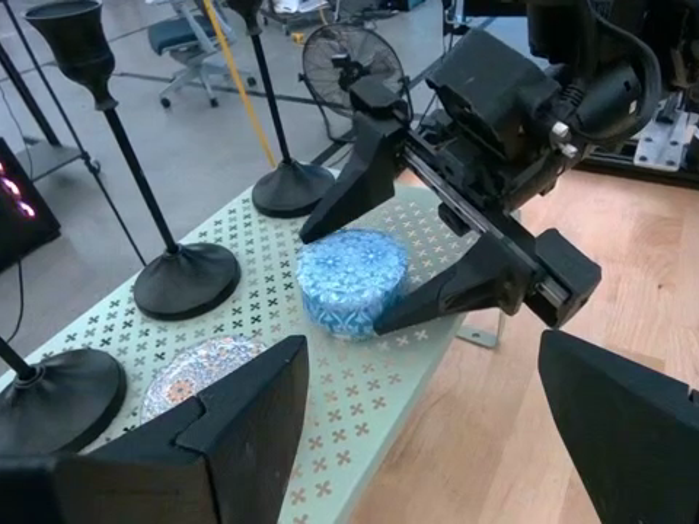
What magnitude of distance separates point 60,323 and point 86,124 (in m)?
1.936

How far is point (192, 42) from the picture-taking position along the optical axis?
3082mm

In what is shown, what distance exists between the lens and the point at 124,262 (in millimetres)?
2001

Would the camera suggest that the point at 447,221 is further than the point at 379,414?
Yes

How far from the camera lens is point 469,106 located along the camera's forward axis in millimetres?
210

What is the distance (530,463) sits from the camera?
0.332 meters

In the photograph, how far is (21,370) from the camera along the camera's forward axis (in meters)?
0.237

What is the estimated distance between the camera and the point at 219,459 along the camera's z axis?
0.205 ft

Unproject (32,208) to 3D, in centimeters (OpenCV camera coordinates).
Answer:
(-138.4, -23.2, 213.5)

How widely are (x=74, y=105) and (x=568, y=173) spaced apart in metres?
3.759

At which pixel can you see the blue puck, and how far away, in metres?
(351,281), 0.245 metres

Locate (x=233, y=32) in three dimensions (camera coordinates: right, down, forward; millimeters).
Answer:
(-798, -1592, 3324)

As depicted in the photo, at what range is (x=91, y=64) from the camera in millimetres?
219

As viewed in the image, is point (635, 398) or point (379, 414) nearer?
point (635, 398)

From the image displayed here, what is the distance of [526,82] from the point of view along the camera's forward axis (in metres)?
0.202

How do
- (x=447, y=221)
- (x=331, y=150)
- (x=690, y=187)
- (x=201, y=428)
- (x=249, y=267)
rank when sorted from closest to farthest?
1. (x=201, y=428)
2. (x=447, y=221)
3. (x=249, y=267)
4. (x=690, y=187)
5. (x=331, y=150)

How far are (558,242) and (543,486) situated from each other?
0.194m

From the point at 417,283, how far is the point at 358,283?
6.2cm
